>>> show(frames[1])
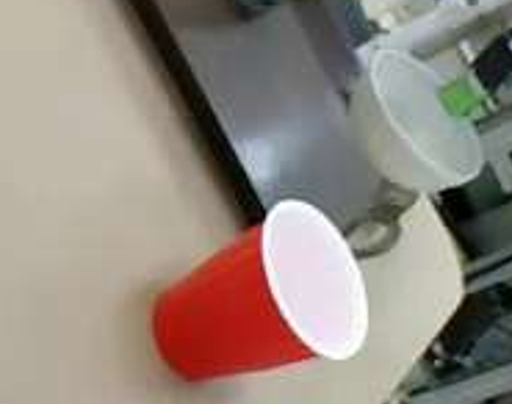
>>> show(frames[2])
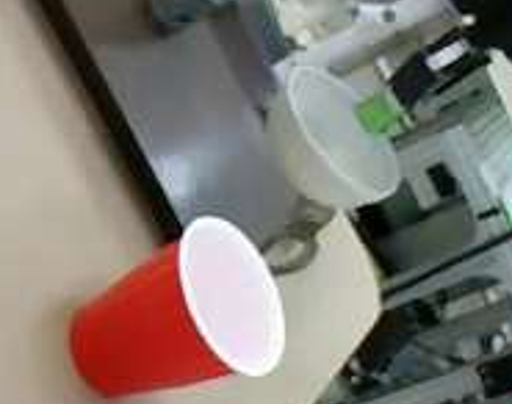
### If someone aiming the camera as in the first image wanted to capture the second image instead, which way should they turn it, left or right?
right

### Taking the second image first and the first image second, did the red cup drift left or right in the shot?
right

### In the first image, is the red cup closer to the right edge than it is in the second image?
yes

